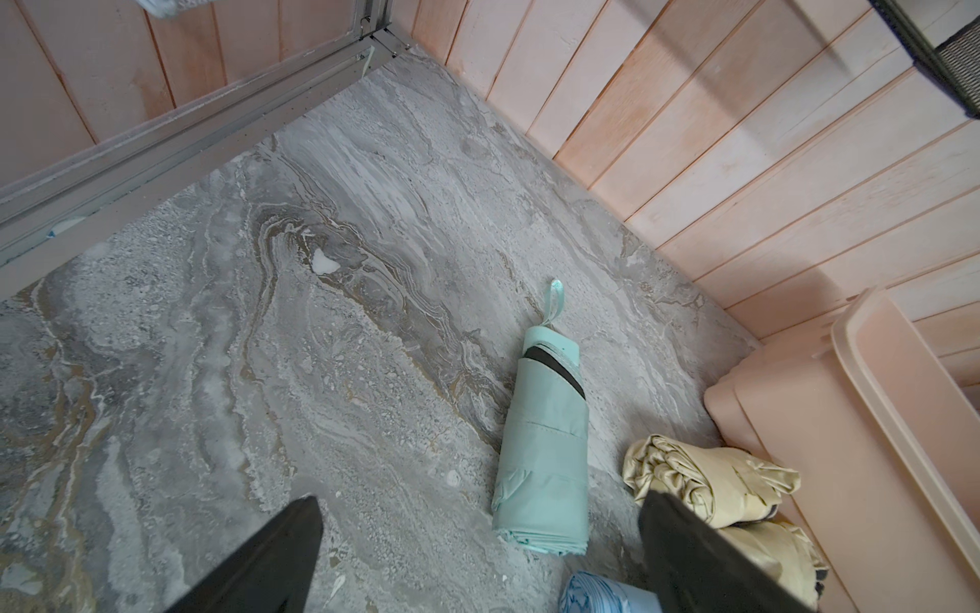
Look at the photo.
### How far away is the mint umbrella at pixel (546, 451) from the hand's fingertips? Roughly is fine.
approx. 6 in

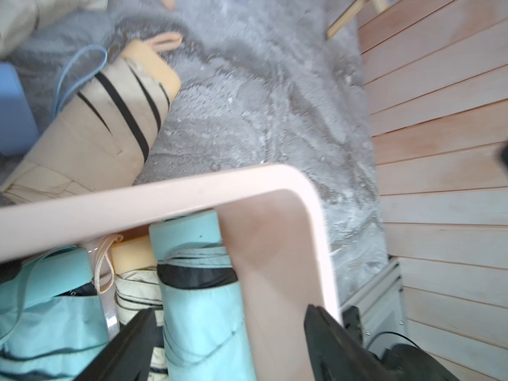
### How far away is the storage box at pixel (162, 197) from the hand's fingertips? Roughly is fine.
approx. 2 in

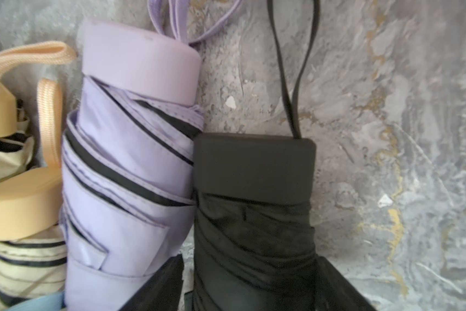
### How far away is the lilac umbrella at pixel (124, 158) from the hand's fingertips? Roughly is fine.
approx. 3 in

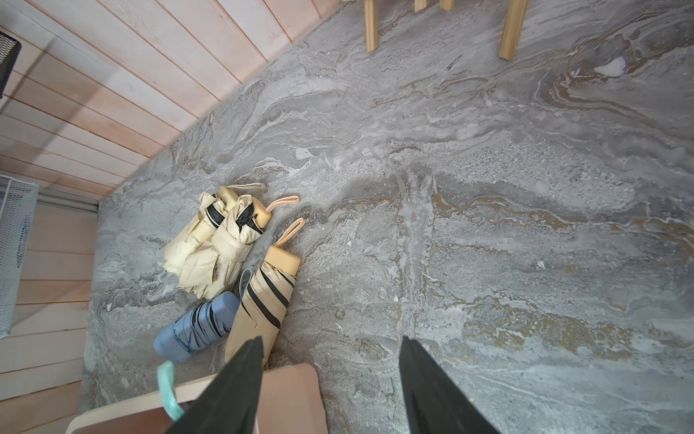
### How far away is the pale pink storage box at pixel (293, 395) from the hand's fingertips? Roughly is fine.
approx. 8 in

